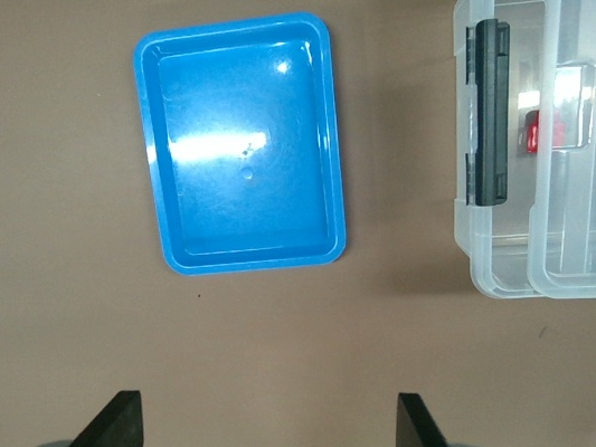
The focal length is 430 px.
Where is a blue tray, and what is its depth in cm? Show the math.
Position in the image: (237, 96)
Endpoints: (229, 22), (251, 268)
Size in the image = sqrt((251 - 229)^2 + (268 - 22)^2) = 247 px
Actual size: about 33.0 cm
Distance from the camera = focal length * actual size / size in the image = 430 * 33.0 / 247 = 57.4 cm
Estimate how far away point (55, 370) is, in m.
0.706
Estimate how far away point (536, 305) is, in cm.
63.7
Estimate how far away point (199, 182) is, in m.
0.630
